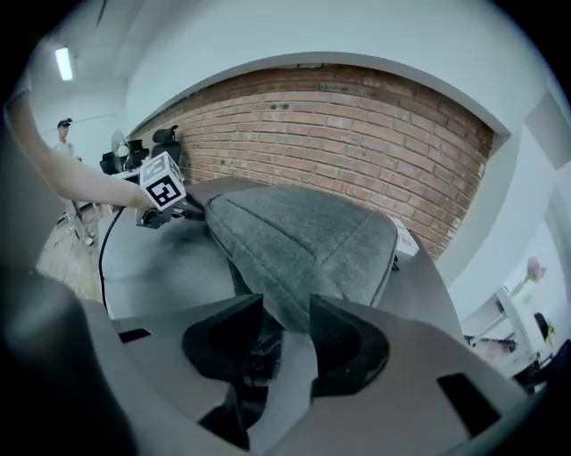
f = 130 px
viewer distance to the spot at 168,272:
205 mm
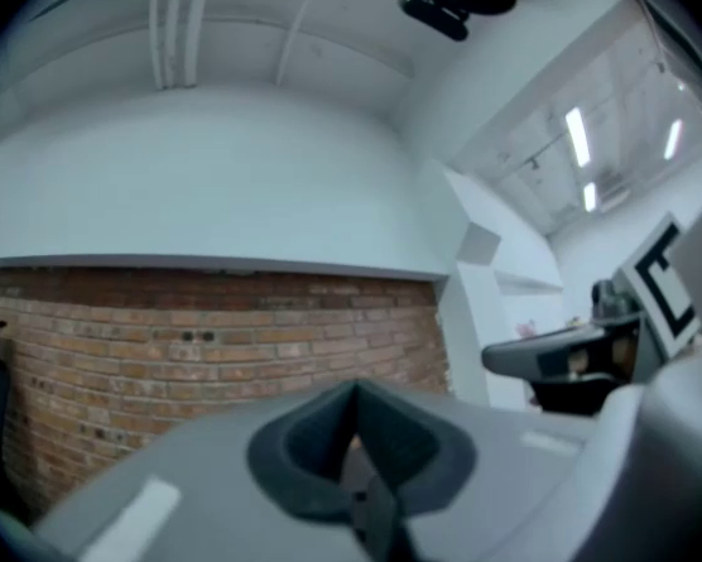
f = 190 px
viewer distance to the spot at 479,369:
738 mm
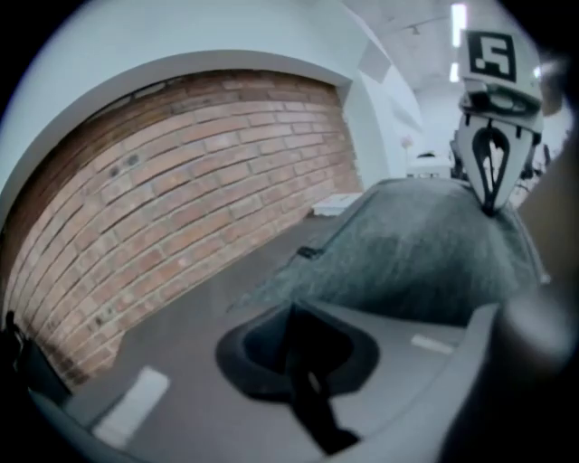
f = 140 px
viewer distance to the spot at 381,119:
574 mm
